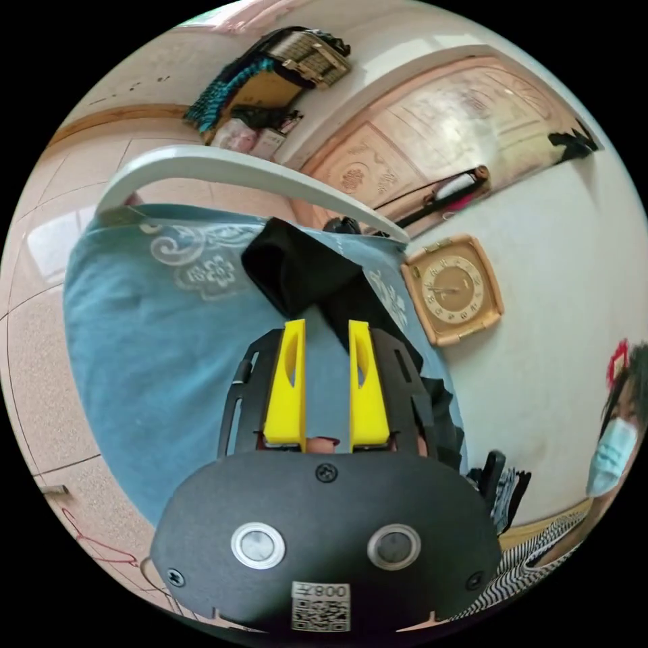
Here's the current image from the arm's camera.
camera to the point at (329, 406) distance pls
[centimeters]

29.4 cm

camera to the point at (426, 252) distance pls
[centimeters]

70.4 cm

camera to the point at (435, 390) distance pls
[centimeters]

54.1 cm

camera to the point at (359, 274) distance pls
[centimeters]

40.6 cm

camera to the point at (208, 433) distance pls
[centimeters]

15.9 cm

